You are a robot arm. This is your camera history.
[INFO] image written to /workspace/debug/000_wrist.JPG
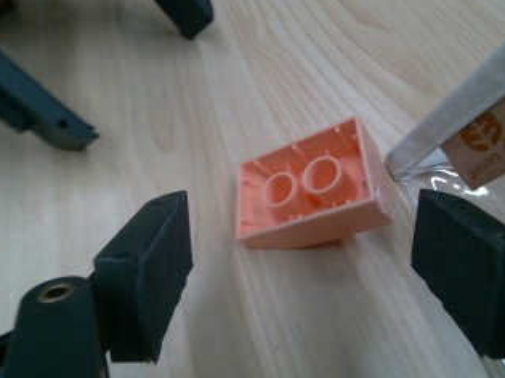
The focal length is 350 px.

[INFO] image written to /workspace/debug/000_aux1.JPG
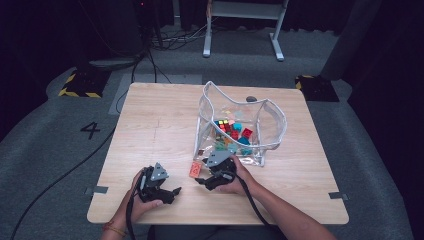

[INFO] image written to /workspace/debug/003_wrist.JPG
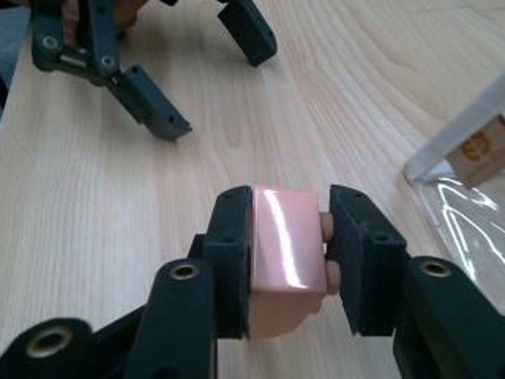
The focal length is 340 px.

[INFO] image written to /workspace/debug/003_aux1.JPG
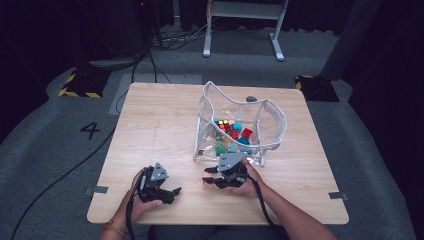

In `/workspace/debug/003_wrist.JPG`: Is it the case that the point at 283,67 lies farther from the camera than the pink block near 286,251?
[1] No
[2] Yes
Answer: 2
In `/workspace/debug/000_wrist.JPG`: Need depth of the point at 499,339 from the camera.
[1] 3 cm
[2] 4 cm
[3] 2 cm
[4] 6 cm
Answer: 4
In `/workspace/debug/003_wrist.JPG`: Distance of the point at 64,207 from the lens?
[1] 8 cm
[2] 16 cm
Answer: 2
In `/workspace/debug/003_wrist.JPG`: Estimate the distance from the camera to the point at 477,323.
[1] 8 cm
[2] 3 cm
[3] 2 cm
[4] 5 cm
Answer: 4
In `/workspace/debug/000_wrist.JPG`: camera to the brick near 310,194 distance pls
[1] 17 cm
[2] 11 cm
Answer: 2
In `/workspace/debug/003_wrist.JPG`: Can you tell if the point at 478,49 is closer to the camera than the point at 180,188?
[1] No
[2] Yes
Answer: 1
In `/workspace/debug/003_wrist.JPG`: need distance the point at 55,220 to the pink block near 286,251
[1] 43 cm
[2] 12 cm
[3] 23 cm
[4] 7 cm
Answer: 2
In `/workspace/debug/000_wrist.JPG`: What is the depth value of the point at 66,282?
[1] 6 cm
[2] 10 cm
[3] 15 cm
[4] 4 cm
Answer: 1
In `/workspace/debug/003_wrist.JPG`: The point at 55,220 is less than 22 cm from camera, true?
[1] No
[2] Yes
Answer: 2
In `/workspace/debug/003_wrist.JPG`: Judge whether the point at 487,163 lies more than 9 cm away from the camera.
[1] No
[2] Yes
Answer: 2
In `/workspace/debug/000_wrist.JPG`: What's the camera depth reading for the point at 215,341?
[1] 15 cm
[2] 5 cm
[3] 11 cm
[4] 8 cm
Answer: 3
